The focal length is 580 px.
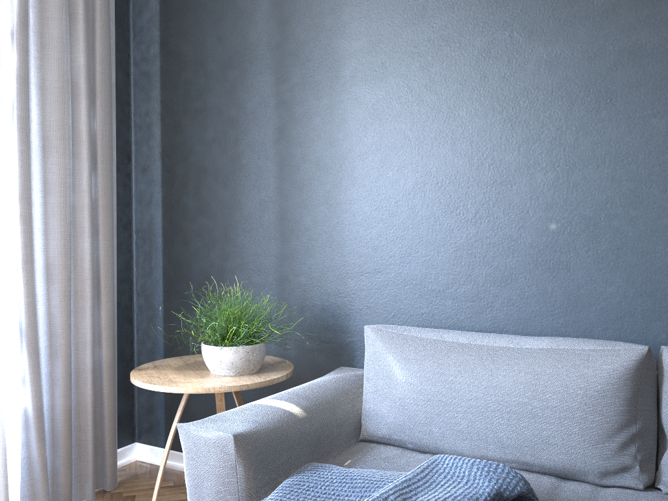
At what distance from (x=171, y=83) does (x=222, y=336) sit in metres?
1.35

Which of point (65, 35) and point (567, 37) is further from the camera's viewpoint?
point (65, 35)

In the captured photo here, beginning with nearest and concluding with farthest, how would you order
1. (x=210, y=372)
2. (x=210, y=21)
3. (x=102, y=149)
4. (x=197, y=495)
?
(x=197, y=495)
(x=210, y=372)
(x=102, y=149)
(x=210, y=21)

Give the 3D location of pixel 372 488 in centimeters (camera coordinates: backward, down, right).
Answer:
(-146, 58, 10)

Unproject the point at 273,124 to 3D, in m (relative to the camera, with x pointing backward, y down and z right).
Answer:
(-2.46, -0.57, -0.26)

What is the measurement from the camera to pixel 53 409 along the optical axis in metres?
2.30

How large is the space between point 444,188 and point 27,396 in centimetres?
175

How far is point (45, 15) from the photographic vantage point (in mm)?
2249

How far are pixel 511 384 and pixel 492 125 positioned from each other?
908mm

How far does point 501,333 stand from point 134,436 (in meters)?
1.91

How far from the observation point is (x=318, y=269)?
93.4 inches

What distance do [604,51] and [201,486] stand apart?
5.82ft

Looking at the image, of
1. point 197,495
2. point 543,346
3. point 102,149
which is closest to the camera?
point 197,495

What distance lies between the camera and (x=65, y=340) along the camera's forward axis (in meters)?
2.29

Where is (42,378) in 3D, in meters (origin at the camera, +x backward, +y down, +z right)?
(-2.21, 0.46, -1.12)

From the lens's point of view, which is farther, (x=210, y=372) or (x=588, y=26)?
(x=210, y=372)

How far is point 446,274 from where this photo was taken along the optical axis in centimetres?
211

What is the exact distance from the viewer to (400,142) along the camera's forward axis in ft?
7.18

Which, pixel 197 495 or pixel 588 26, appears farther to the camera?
pixel 588 26

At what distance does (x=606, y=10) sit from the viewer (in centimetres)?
184

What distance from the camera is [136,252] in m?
2.87

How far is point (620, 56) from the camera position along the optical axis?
1.83 metres

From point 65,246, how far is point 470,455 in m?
1.70
